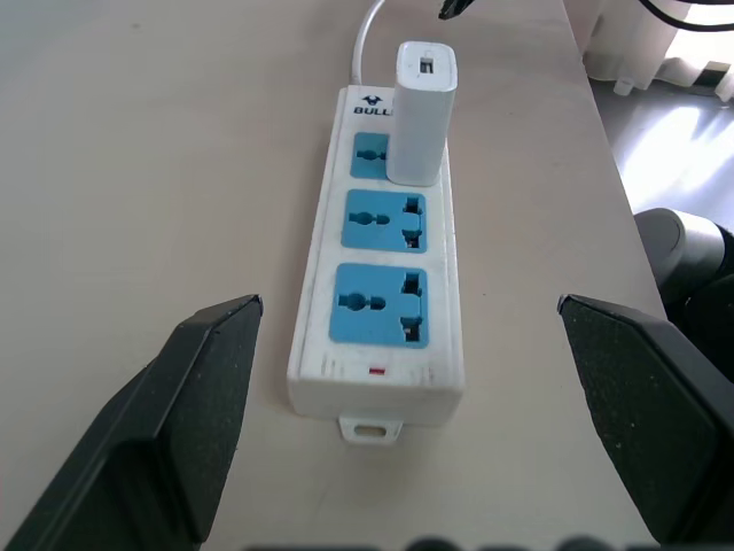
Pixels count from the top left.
Width of the white charger at (427, 79) please.
-> 2.1 cm.
Give me a length estimate for the white charger at (427, 79).
[A] 1.5 cm
[B] 2.9 cm
[C] 5.6 cm
-> [C] 5.6 cm
